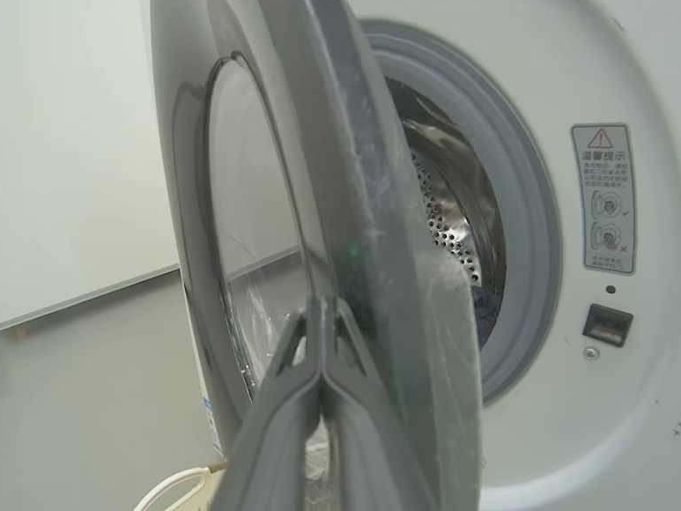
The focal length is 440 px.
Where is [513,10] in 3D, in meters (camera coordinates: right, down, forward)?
(0.090, -0.129, 0.249)

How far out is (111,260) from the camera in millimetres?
1111

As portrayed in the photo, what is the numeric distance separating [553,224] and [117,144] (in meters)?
1.100

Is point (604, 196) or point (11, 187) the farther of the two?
point (11, 187)

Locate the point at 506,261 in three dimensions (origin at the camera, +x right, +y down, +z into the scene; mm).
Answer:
(105, 4, 288)

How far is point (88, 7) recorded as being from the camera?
3.236 feet

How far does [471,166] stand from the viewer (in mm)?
288

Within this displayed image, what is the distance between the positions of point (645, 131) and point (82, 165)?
1141 millimetres

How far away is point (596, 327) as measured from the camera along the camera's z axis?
263mm

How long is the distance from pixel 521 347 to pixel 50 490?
79.5 centimetres

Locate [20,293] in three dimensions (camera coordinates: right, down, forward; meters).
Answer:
(-0.797, 0.091, 1.004)

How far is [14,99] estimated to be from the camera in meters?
0.934

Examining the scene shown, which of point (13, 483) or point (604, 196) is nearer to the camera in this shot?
point (604, 196)

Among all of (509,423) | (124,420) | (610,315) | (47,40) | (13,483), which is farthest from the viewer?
(47,40)

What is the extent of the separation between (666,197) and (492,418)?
0.189 metres

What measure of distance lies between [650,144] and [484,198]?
0.089 meters

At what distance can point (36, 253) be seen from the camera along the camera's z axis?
1.004 m

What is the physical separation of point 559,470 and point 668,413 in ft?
0.299

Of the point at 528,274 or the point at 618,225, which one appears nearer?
the point at 618,225

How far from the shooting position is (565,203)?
0.852ft

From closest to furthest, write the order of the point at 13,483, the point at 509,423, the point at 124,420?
1. the point at 509,423
2. the point at 13,483
3. the point at 124,420

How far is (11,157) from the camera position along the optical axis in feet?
3.115

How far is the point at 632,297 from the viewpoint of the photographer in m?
0.247
